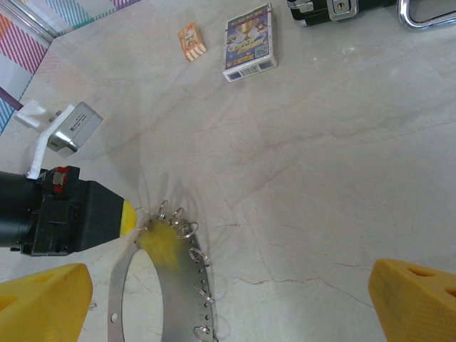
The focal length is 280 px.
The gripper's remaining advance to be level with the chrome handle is 19 cm.
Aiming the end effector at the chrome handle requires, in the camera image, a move up.
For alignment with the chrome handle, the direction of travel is right.
